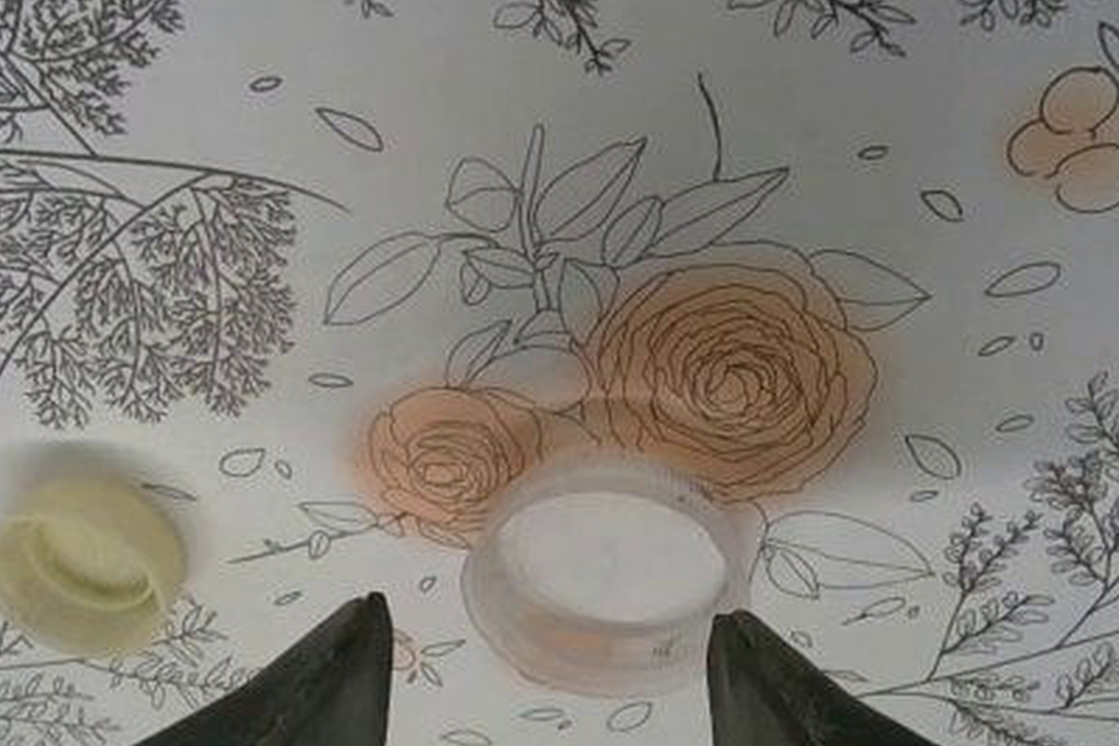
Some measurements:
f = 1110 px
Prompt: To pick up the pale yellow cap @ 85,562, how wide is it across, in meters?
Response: about 0.031 m

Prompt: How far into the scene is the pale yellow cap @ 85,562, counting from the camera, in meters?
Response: about 0.185 m

